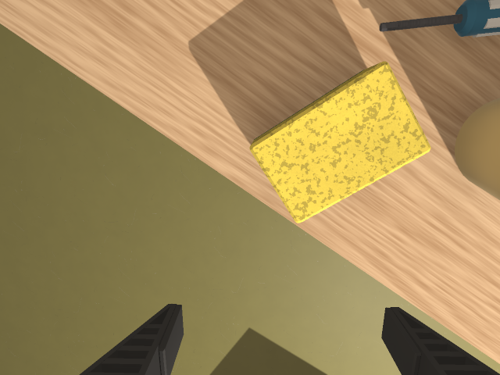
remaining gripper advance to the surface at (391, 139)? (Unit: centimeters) 7.9
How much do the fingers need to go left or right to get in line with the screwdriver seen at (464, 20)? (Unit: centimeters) right: 11.2
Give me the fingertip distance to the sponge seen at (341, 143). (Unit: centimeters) 10.7
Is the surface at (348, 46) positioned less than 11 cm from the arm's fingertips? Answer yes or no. no
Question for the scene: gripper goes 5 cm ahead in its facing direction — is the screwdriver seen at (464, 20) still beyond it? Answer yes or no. yes
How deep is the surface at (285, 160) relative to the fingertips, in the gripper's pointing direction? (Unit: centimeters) 8.1
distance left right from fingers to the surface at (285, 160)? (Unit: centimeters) right: 0.7
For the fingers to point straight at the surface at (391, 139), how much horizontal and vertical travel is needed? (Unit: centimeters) right: 6.8; up: 6.2
